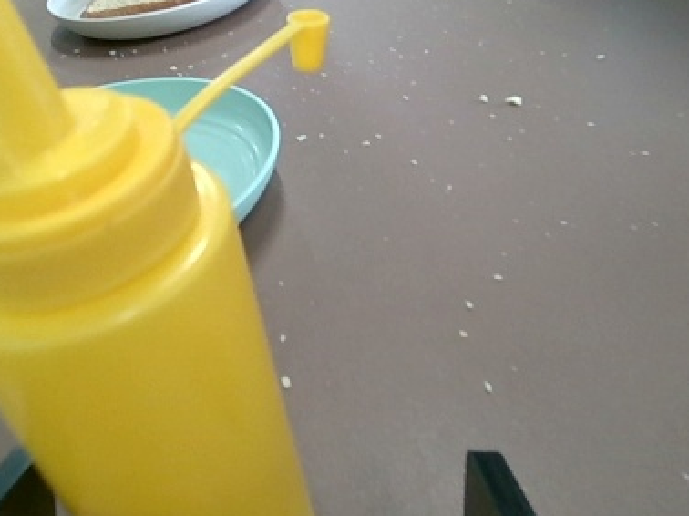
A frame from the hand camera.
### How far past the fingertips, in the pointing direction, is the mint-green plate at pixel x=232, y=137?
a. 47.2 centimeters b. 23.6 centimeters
b

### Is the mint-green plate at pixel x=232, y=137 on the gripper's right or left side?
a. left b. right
a

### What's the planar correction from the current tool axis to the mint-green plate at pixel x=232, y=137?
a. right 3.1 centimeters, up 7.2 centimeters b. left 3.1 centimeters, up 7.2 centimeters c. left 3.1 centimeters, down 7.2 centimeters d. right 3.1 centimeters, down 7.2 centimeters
b

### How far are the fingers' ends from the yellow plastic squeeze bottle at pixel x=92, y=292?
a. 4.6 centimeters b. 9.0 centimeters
b

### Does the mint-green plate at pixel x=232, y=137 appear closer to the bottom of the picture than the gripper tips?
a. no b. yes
a

